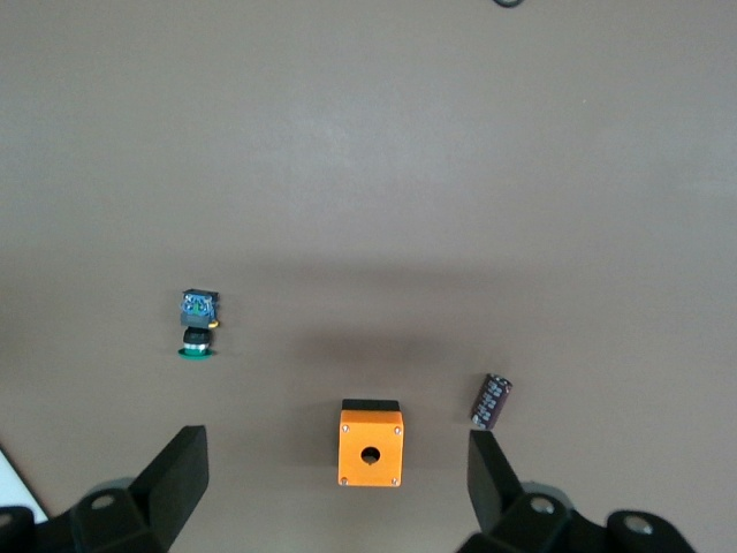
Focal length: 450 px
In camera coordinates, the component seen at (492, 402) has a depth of 535 millimetres.
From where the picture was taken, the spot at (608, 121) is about 504 millimetres away.
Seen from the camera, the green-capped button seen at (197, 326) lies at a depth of 509 millimetres.
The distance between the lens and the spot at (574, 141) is 507 millimetres.
